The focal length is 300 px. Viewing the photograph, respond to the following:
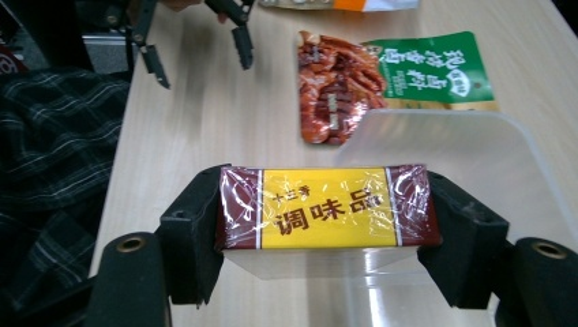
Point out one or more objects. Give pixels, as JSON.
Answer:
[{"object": "clear plastic container", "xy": [464, 157]}]

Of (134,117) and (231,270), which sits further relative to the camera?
(134,117)

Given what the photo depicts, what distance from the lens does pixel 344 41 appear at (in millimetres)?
380

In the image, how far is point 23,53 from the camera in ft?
3.476

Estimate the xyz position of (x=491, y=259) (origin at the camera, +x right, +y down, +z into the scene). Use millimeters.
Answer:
(44, 21, 64)

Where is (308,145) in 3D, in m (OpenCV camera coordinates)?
(0.021, -0.019, 0.312)

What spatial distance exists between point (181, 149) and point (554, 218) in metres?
0.308

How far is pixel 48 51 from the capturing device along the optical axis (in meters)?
0.386

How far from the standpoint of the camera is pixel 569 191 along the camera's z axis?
317mm

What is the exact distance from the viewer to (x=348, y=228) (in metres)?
0.073

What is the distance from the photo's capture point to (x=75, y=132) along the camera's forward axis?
324mm

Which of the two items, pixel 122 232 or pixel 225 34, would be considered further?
pixel 225 34

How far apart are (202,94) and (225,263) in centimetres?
18.4

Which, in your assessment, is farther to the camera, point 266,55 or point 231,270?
point 266,55

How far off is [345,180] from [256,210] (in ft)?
0.079

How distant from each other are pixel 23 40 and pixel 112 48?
308 millimetres

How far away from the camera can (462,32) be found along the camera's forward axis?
0.390 m

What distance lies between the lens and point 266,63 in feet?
1.173
